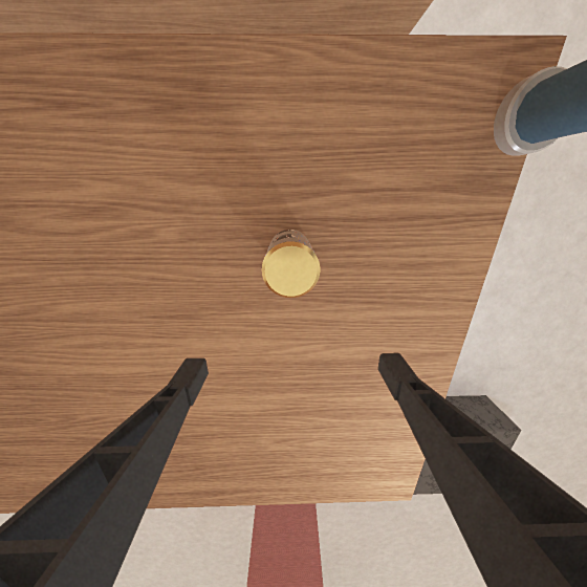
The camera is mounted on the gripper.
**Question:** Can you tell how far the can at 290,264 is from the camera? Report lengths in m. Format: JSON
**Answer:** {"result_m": 0.246}

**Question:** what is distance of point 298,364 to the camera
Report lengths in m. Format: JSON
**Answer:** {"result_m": 0.450}

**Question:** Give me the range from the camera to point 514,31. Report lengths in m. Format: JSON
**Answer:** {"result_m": 0.716}

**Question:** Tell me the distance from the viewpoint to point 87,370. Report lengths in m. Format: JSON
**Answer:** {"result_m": 0.444}

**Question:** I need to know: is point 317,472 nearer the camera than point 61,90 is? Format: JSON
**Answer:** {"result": false}

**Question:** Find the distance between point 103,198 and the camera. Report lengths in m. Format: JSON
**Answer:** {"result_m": 0.327}

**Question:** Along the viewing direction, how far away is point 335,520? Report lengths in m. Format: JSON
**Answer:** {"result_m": 1.807}

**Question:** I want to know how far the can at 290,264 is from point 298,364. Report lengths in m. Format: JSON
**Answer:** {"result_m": 0.268}

